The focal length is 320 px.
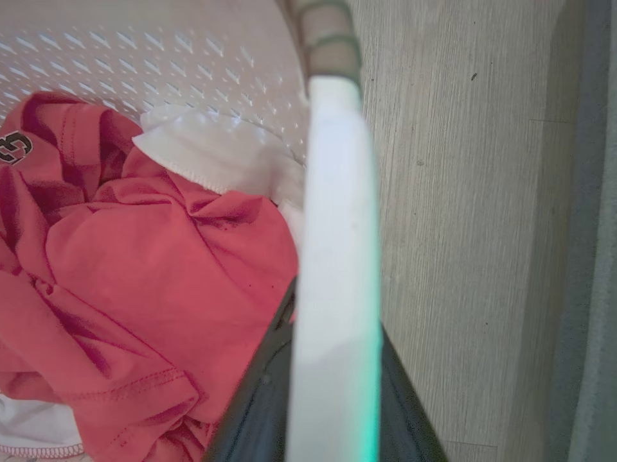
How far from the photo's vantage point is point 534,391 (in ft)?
0.916

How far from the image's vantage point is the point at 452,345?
0.969 ft

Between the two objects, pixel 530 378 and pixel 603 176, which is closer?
pixel 603 176

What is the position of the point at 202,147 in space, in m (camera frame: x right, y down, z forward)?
(-0.055, -0.043, 0.165)

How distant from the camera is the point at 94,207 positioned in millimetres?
170

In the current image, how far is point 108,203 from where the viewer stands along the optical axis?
173 mm

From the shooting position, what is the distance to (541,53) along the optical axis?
298mm

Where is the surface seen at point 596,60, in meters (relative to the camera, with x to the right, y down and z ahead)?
(0.178, -0.106, 0.179)

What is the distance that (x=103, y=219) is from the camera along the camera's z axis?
0.160 metres

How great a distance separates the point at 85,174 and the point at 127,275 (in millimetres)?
76

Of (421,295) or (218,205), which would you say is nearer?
(218,205)

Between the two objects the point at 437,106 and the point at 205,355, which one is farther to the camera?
the point at 437,106

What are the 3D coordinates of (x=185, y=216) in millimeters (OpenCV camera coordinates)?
(-63, -8, 164)

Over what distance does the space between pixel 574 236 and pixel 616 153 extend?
0.192 ft

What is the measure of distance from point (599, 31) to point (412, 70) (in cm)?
16.7

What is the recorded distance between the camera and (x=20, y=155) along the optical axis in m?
0.176

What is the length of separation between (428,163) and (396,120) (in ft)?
0.183

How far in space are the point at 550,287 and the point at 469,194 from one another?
0.114m

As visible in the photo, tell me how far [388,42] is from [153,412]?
0.371 metres

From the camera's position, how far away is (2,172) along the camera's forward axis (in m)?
0.168

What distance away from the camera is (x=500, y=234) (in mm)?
295
